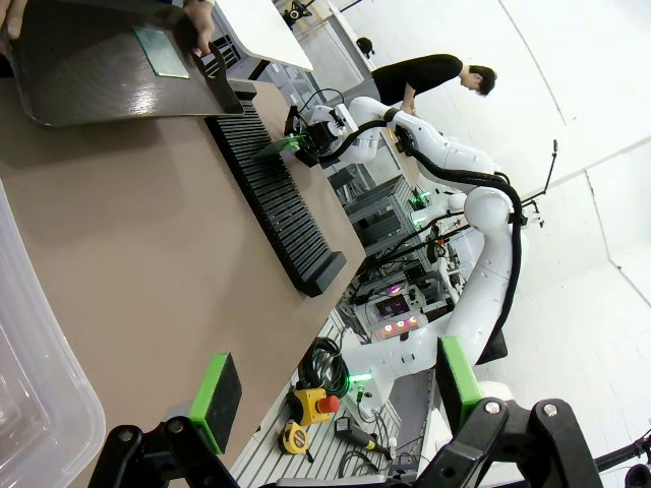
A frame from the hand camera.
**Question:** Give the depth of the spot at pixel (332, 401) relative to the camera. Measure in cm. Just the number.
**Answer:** 75.2

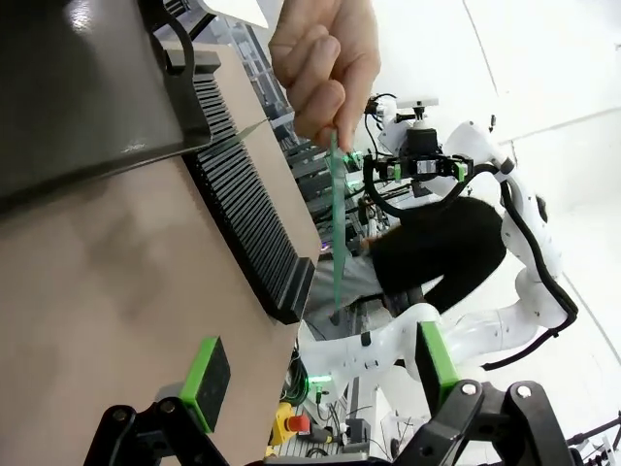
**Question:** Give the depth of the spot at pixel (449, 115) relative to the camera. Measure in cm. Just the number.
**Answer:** 371.8

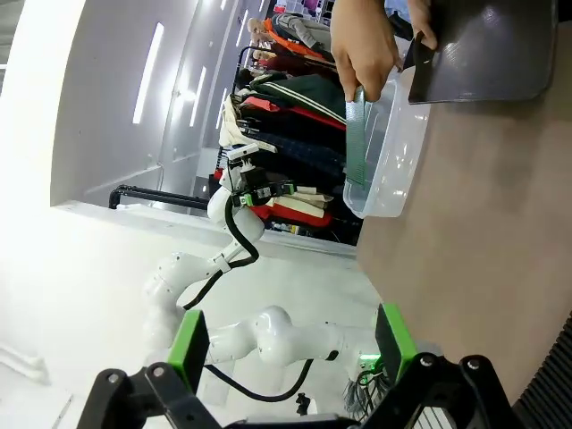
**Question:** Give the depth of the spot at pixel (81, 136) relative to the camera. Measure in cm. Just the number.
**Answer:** 200.2

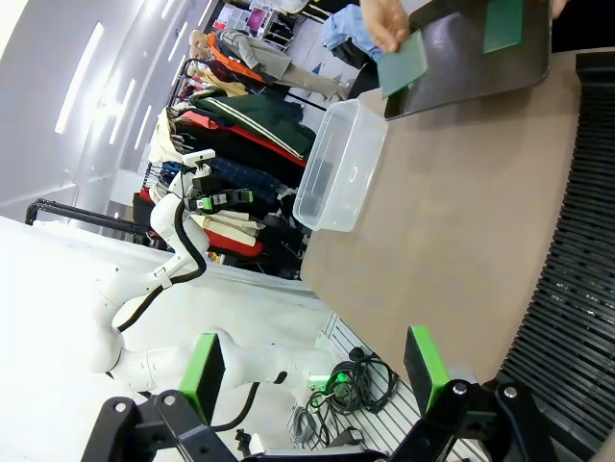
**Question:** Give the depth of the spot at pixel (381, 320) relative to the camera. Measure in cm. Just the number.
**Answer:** 66.4

